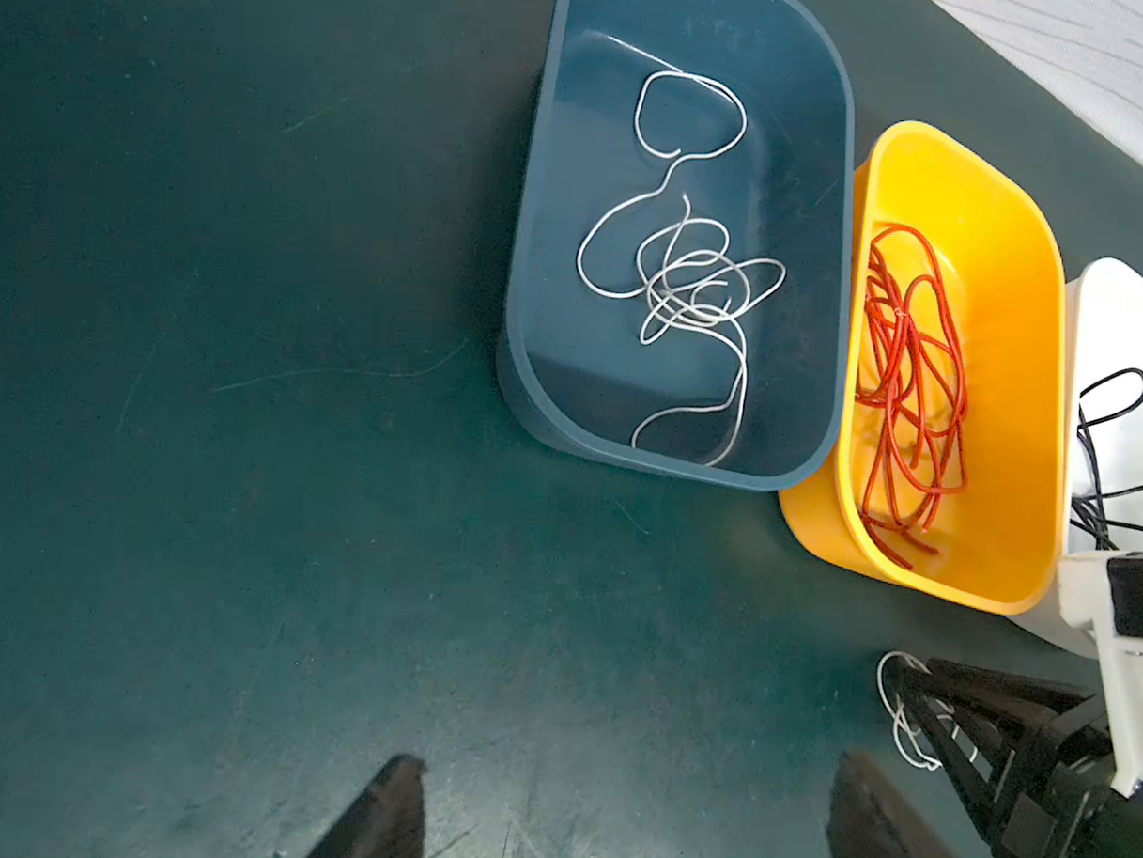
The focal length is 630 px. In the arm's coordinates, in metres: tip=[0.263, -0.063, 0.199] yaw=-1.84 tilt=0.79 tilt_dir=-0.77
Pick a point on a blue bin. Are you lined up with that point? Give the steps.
Blue bin: pixel (656, 4)
Spot straight below the gripper: (430, 659)
Error right in the image ≈ 0.089 m
Error up in the image ≈ 0.304 m
Image right, in the arm's axes = (cos(yaw), sin(yaw)) = (cos(-1.84), sin(-1.84)) = (-0.266, -0.964)
Image up, in the arm's axes = (-sin(yaw), cos(yaw)) = (0.964, -0.266)
Move = error right × image right + error up × image up = 0.089 × (-0.266, -0.964) + 0.304 × (0.964, -0.266) = (0.269, -0.167) m
New position = tip + move = (0.263, -0.063) + (0.269, -0.167) = (0.532, -0.230) m
Distance to move = √(0.269² + (-0.167)²) = 0.317 m
Lined up (within 0.02 m)? 0.317 ≥ 0.02, so no
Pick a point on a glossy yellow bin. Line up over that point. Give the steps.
Glossy yellow bin: pixel (926, 184)
Spot straight below the gripper: (430, 659)
Error right in the image ≈ 0.273 m
Error up in the image ≈ 0.252 m
Image right, in the arm's axes = (cos(yaw), sin(yaw)) = (cos(-1.84), sin(-1.84)) = (-0.266, -0.964)
Image up, in the arm's axes = (-sin(yaw), cos(yaw)) = (0.964, -0.266)
Move = error right × image right + error up × image up = 0.273 × (-0.266, -0.964) + 0.252 × (0.964, -0.266) = (0.170, -0.330) m
New position = tip + move = (0.263, -0.063) + (0.170, -0.330) = (0.433, -0.393) m
Distance to move = √(0.170² + (-0.330)²) = 0.371 m
Lined up before the move (within 0.02 m)? 0.371 ≥ 0.02, so no
